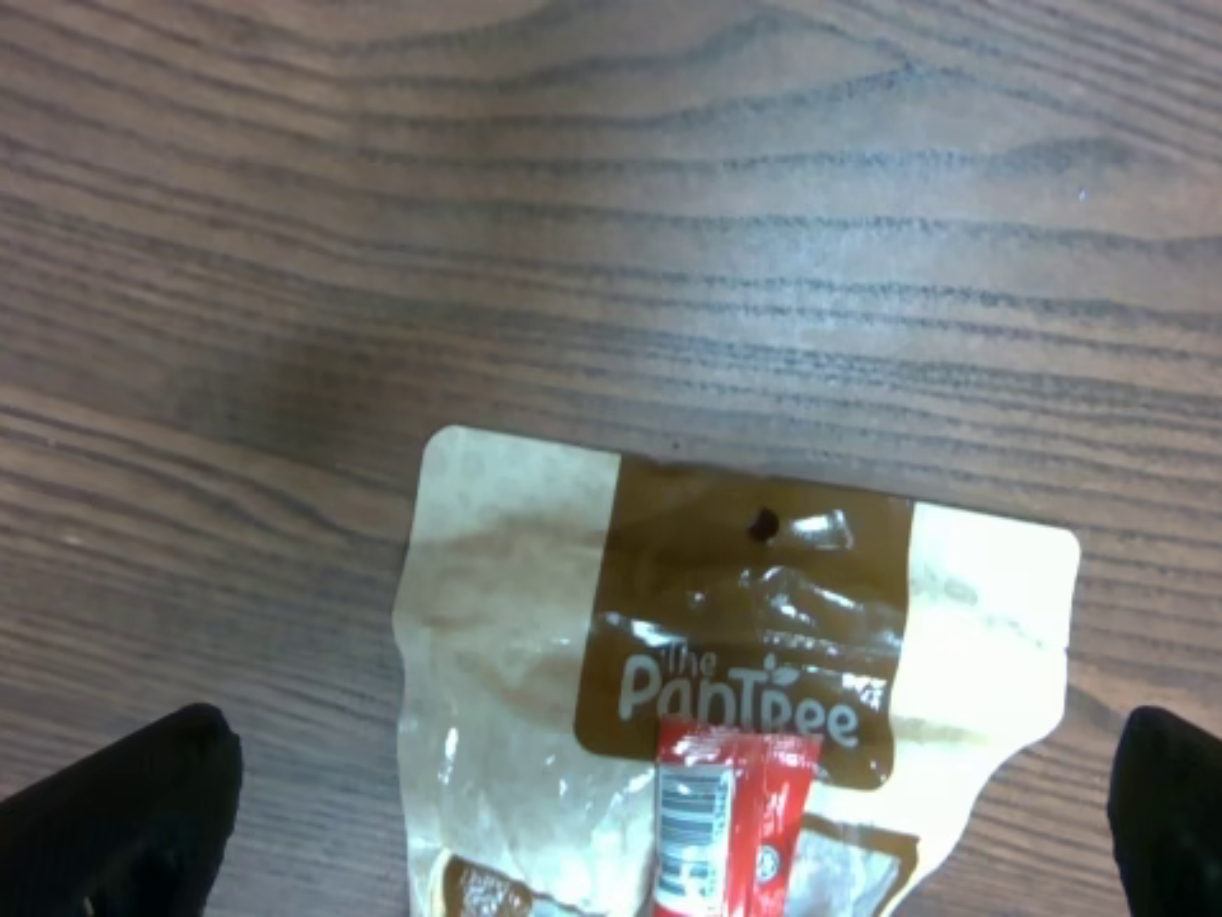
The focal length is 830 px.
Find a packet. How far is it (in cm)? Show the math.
Location: (630, 594)
Edge pixels: (405, 665), (1001, 759)
Size in the image = √((1001 - 405)² + (759 - 665)²) = 603 px
Real size ≈ 14.0 cm
Depth = focal length × real size / size in the image = 830 × 14.0 / 603 = 19.3 cm
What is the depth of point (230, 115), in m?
0.171
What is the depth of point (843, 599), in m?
0.185
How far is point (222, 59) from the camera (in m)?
0.169
